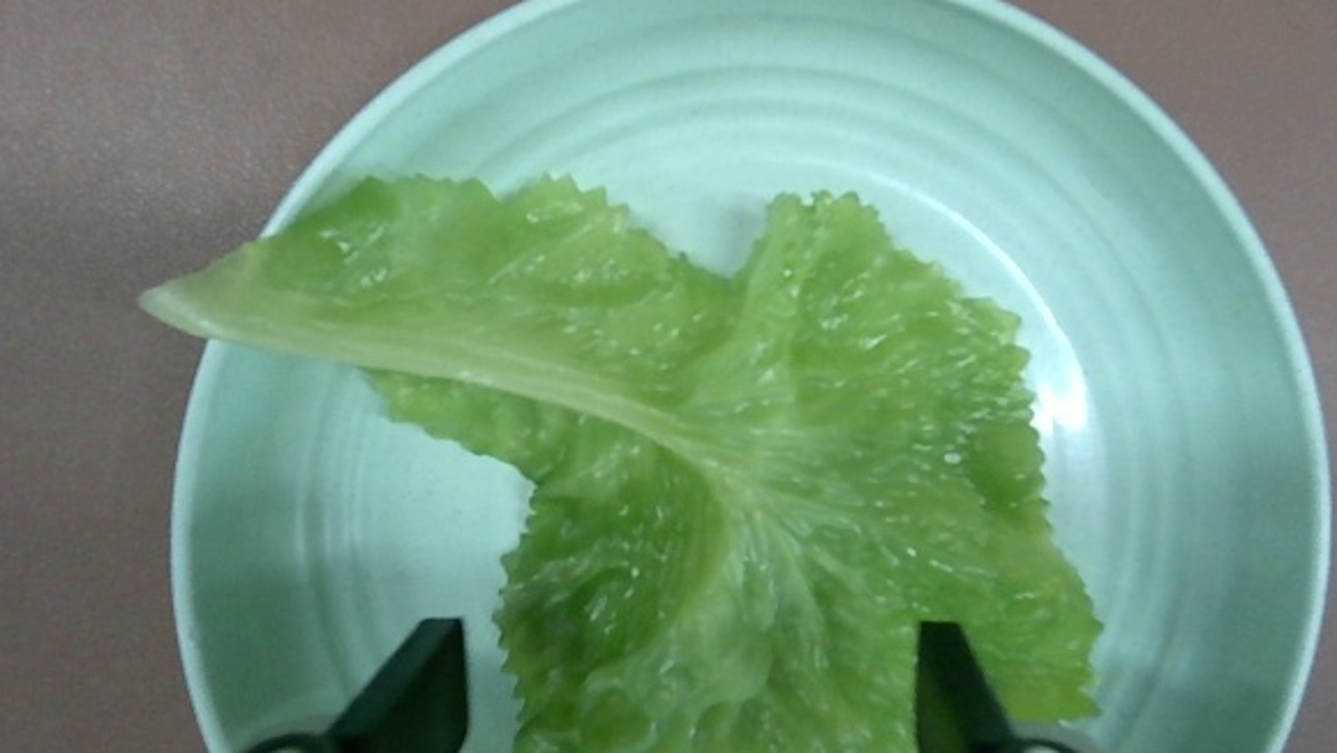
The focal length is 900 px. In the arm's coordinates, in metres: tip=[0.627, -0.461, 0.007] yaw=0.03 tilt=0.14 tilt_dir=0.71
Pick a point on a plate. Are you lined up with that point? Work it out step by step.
Plate: at (700, 86)
Spot straight below the gripper: (690, 683)
Error right in the image ≈ 0.004 m
Error up in the image ≈ 0.110 m
Image right, in the arm's axes = (cos(yaw), sin(yaw)) = (cos(0.03), sin(0.03)) = (1.000, 0.030)
Image up, in the arm's axes = (-sin(yaw), cos(yaw)) = (-0.030, 1.000)
Move = error right · image right + error up · image up = 0.004 · (1.000, 0.030) + 0.110 · (-0.030, 1.000) = (0.001, 0.110) m
Goal = tip + move = (0.627, -0.461) + (0.001, 0.110) = (0.628, -0.351) m
Length of the move = √(0.001² + 0.110²) = 0.110 m
Lined up (within 0.02 m)? 0.110 ≥ 0.02, so no
